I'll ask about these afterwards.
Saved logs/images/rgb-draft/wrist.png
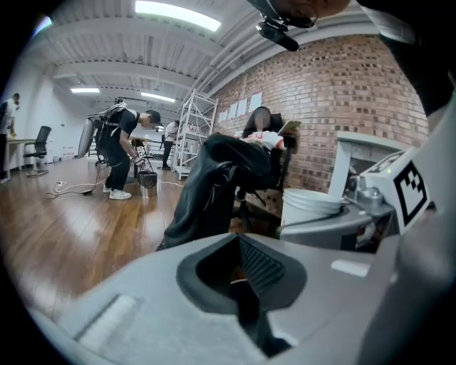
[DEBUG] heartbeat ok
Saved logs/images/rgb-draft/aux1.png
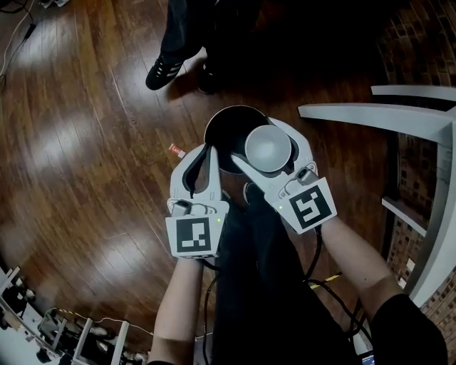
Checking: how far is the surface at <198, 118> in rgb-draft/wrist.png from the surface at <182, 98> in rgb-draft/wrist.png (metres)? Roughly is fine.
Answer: 2.6
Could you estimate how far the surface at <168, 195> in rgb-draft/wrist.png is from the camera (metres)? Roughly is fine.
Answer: 1.3
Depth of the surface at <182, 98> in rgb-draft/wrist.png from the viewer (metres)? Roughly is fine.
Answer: 3.4
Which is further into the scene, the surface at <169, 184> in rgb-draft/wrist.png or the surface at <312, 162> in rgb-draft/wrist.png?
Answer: surface at <169, 184> in rgb-draft/wrist.png
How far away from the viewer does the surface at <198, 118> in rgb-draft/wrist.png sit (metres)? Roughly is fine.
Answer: 2.1
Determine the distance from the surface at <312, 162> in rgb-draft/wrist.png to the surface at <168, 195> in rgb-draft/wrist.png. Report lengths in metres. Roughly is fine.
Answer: 1.6
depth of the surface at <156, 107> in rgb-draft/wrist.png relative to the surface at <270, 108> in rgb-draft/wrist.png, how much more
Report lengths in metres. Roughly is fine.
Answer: 2.5
